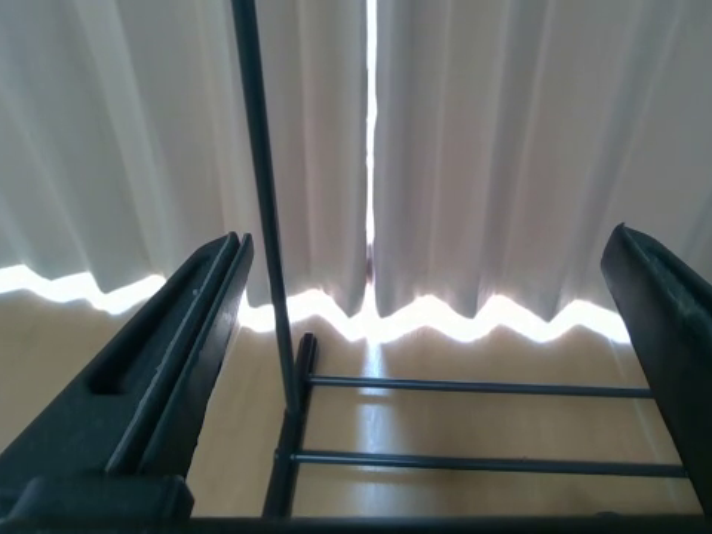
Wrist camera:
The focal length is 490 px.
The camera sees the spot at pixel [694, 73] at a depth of 0.707 meters.
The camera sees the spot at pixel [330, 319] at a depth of 1.073 meters.
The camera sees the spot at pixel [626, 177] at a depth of 0.824 meters.
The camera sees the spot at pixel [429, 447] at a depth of 0.837 meters.
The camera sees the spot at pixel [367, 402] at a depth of 0.909 meters.
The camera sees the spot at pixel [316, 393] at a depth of 0.925 meters.
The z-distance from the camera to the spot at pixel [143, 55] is 0.824 meters.
